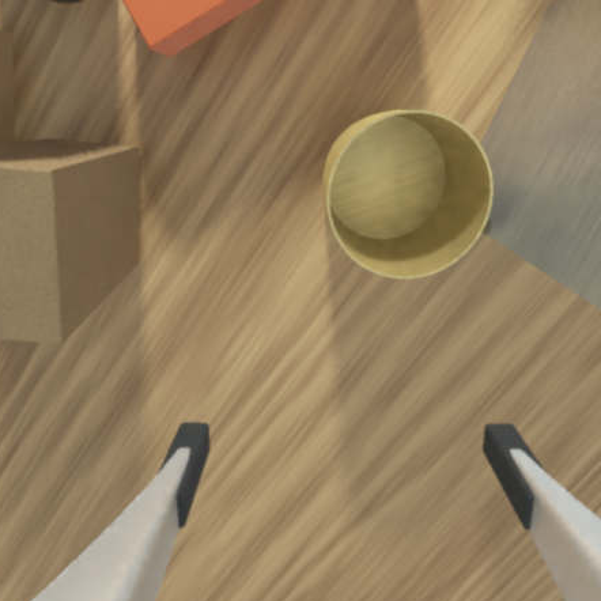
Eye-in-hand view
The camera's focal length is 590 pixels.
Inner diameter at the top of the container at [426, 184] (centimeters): 7
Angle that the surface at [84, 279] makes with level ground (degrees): 90
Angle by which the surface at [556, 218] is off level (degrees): 90
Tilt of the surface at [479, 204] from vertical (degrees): 0
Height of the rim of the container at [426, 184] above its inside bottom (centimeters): 8
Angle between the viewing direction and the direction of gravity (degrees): 18
